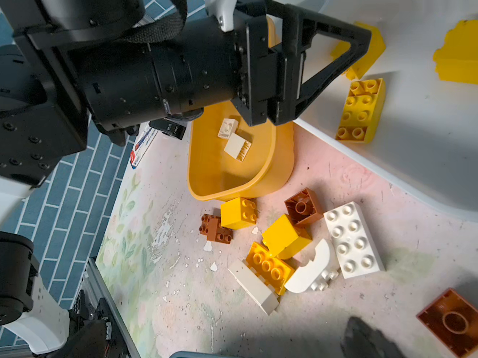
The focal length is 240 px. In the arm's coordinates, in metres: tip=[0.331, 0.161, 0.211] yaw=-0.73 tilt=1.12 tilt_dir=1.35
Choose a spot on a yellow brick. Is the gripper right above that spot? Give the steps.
Yellow brick: at (285, 238)
Going straight down, the gripper lands at: (373, 319)
Error right in the picture ≈ -0.061 m
Error up in the picture ≈ 0.076 m
Picture right, in the arm's axes = (cos(yaw), sin(yaw)) = (cos(-0.73), sin(-0.73)) = (0.745, -0.667)
Picture up, in the arm's axes = (-sin(yaw), cos(yaw)) = (0.667, 0.745)
Move = error right × picture right + error up × picture up = -0.061 × (0.745, -0.667) + 0.076 × (0.667, 0.745) = (0.005, 0.097) m
New position = tip + move = (0.331, 0.161) + (0.005, 0.097) = (0.336, 0.258) m
Distance to move = √(0.005² + 0.097²) = 0.097 m
Lined up (within 0.02 m)? 0.097 ≥ 0.02, so no
